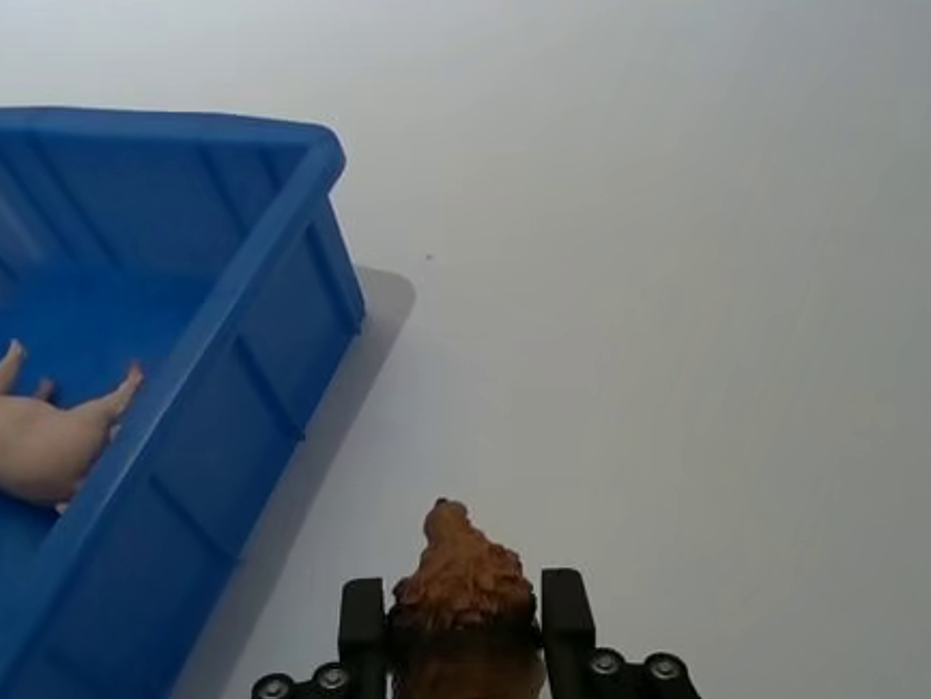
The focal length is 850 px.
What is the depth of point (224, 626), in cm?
24.4
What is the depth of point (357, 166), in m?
0.366
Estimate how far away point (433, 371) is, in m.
0.288
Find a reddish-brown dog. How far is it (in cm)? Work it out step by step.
Pixel: (459, 661)
Endpoints: (395, 643), (539, 649)
Size in pixels = √((539 - 395)² + (649 - 643)²) = 144 px
Actual size ≈ 2.7 cm
Depth = focal length · actual size / size in pixels = 850 · 2.7 / 144 = 15.9 cm
